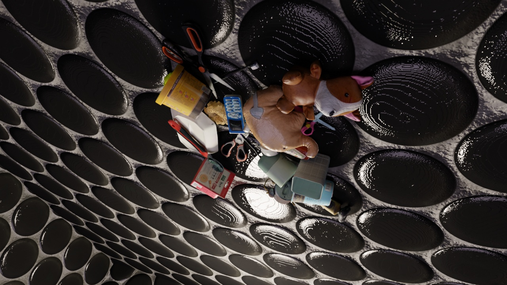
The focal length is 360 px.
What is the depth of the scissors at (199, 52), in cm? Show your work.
Edges: (188, 24), (229, 89)
True span across the view ≈ 19.9 cm
Span in pixels = √((229 - 188)² + (89 - 24)²) = 77 px
Distance = focal length · true span / span in pixels = 360 · 19.9 / 77 = 93.0 cm
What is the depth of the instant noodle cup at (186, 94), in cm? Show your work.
Edges: (164, 80), (209, 99)
True span across the view ≈ 12.9 cm
Span in pixels = √((209 - 164)² + (99 - 80)²) = 49 px
Distance = focal length · true span / span in pixels = 360 · 12.9 / 49 = 94.8 cm
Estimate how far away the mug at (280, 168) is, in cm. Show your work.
Edges: (262, 155), (289, 179)
True span across the view ≈ 11.3 cm
Span in pixels = √((289 - 262)² + (179 - 155)²) = 36 px
Distance = focal length · true span / span in pixels = 360 · 11.3 / 36 = 113.0 cm
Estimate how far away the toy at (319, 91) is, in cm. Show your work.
Edges: (281, 80), (362, 101)
True span across the view ≈ 18.9 cm
Span in pixels = √((362 - 281)² + (101 - 80)²) = 84 px
Distance = focal length · true span / span in pixels = 360 · 18.9 / 84 = 81.0 cm
